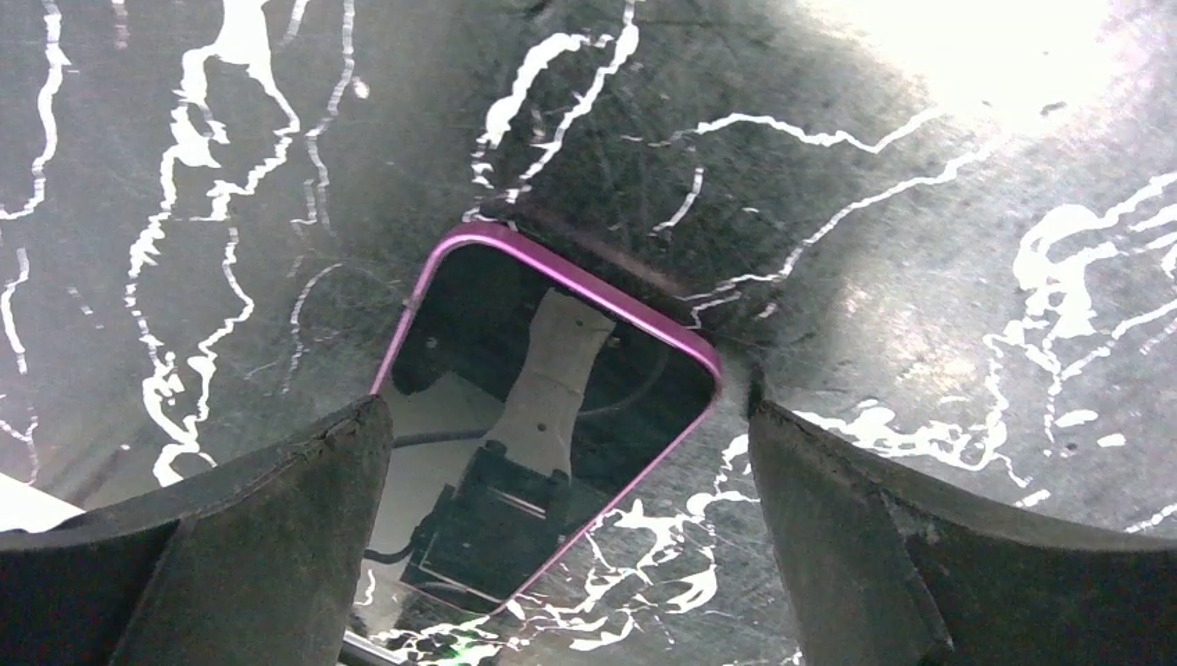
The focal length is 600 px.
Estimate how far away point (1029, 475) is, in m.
0.148
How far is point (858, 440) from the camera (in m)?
0.151
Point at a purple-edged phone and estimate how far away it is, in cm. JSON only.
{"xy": [546, 385], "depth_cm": 14.7}
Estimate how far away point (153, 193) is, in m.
0.140
